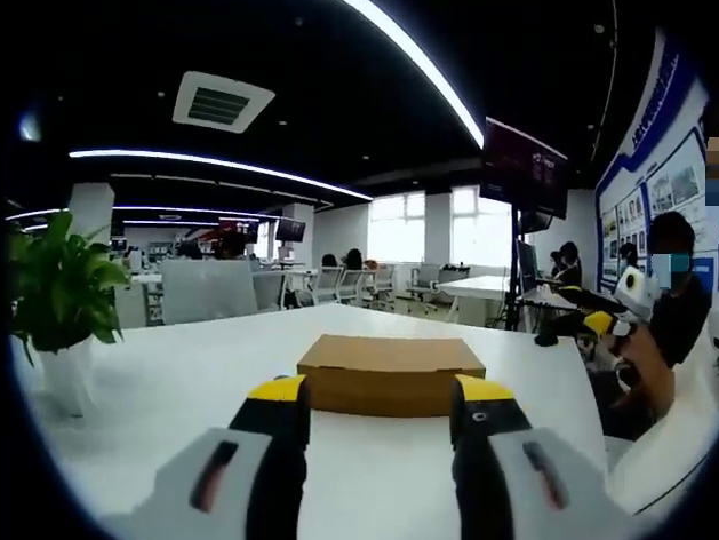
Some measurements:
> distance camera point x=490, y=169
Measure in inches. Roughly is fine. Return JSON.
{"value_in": 31}
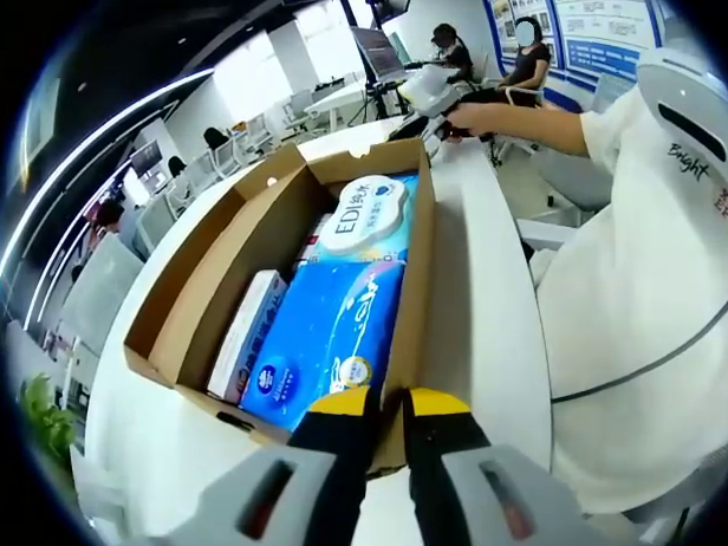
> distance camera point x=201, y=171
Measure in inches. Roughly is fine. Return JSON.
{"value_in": 112}
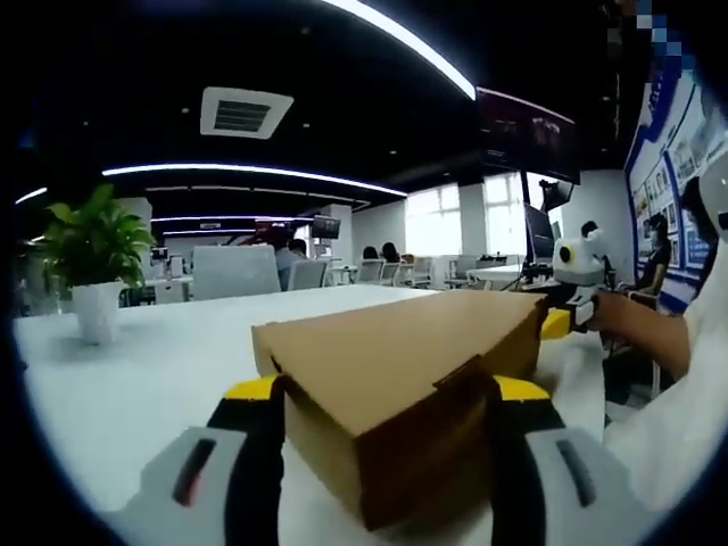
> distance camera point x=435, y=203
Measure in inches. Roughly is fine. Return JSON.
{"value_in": 219}
